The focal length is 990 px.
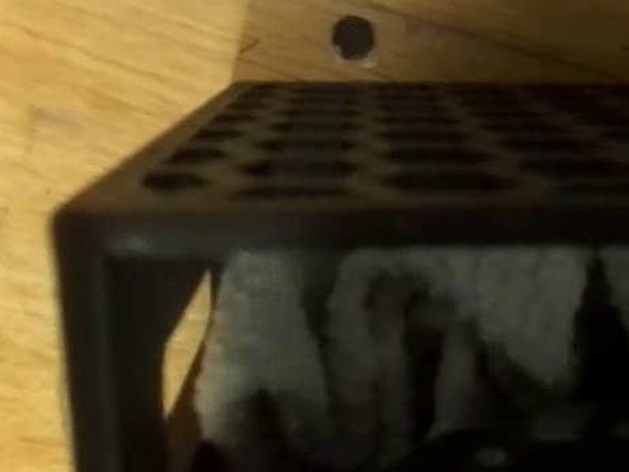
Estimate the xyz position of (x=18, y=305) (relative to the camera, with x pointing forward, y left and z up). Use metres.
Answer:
(0.232, 0.065, -0.016)

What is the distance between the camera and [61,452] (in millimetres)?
240

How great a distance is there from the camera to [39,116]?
8.71 inches

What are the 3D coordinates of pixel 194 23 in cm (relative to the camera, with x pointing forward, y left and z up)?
(21.5, 2.5, 4.5)

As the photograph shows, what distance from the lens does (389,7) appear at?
8.34 inches

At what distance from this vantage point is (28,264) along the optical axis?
22.9 cm

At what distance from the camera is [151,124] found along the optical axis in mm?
220

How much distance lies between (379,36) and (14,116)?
0.080 m

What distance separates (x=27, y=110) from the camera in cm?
22.1

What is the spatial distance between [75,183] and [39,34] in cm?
3.2

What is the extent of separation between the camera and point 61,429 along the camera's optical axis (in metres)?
0.239

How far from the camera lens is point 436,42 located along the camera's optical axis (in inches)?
8.39

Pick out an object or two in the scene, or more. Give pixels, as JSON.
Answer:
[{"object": "white towel", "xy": [510, 295]}]
